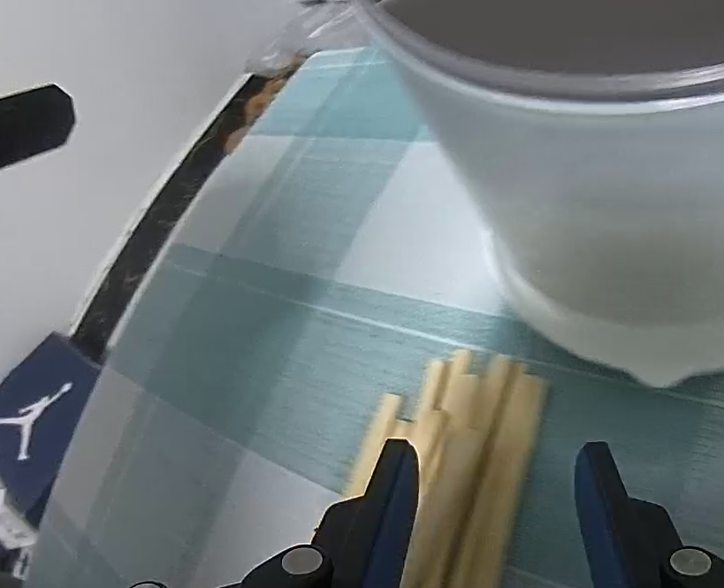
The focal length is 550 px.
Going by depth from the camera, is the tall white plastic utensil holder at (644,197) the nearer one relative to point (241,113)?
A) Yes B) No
A) Yes

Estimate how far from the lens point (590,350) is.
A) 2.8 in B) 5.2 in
B) 5.2 in

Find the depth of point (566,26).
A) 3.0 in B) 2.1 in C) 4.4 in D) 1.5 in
A) 3.0 in

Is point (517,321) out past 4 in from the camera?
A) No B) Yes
B) Yes

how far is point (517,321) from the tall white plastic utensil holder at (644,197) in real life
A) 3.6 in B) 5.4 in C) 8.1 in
A) 3.6 in

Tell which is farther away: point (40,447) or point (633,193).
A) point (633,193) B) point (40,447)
B) point (40,447)

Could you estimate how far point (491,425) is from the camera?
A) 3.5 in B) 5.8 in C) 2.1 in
B) 5.8 in

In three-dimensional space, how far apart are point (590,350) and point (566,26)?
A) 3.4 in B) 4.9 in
A) 3.4 in

